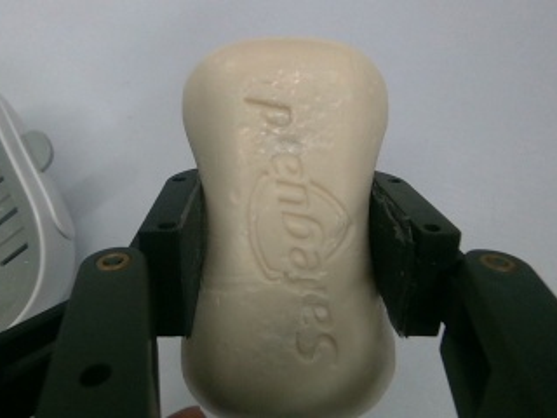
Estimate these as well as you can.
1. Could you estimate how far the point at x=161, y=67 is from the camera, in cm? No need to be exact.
21 cm.
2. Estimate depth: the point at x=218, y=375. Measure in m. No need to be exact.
0.08 m.
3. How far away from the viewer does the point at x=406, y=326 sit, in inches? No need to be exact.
3 in.
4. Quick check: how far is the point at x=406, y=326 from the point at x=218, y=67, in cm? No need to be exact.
7 cm.
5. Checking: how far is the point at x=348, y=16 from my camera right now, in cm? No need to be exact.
22 cm.
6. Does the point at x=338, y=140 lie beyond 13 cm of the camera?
No.
